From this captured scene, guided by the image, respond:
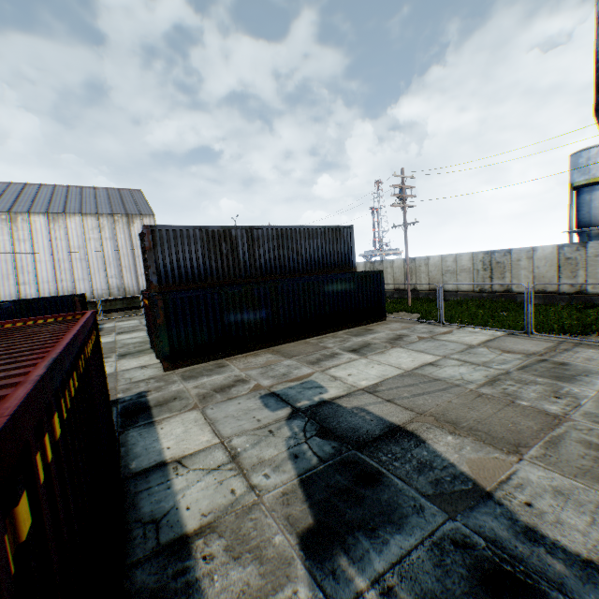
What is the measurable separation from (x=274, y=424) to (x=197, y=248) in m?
10.2

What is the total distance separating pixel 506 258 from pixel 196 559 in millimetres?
22857

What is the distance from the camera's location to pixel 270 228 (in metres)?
16.4

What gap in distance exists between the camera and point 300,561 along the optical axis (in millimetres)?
3648

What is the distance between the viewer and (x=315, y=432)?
21.1 ft

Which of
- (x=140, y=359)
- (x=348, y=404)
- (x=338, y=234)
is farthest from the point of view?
(x=338, y=234)

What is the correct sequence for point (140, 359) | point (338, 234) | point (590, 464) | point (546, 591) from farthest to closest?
1. point (338, 234)
2. point (140, 359)
3. point (590, 464)
4. point (546, 591)

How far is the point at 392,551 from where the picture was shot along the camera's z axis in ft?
12.0

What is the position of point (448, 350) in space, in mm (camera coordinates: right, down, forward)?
(5584, 1908, 11203)

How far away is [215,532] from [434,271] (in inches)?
958

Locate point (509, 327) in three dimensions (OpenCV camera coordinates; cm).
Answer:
(944, 124, 1345)

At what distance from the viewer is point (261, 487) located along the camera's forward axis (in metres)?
4.95

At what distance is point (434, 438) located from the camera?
587cm

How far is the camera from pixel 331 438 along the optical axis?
6.17 m

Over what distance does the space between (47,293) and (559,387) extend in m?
38.6

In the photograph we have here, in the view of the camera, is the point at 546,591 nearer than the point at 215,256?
Yes

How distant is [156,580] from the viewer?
3.56m

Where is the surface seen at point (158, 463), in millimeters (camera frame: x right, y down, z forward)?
(-2741, 3196, 5828)

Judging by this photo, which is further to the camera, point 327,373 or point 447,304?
point 447,304

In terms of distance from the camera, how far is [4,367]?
260 cm

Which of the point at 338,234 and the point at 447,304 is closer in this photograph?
the point at 338,234

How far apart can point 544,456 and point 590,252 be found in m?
17.1

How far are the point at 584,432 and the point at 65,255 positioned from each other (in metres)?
39.5
